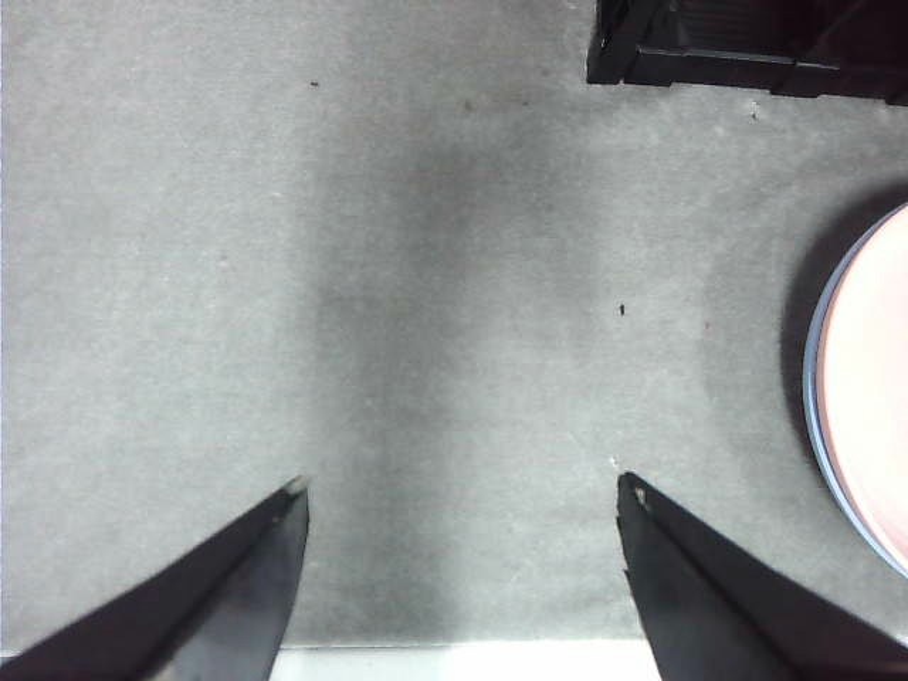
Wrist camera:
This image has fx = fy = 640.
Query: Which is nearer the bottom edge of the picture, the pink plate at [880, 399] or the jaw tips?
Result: The jaw tips are closer to the bottom edge than the pink plate at [880, 399].
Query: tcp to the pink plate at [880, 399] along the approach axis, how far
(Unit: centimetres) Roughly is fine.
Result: 18 centimetres more.
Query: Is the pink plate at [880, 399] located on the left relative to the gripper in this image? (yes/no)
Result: no
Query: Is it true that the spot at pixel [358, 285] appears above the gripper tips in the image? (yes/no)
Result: Yes.
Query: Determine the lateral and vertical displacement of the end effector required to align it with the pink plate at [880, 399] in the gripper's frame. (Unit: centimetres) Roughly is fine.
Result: Shift 20 centimetres to the right and 6 centimetres down.
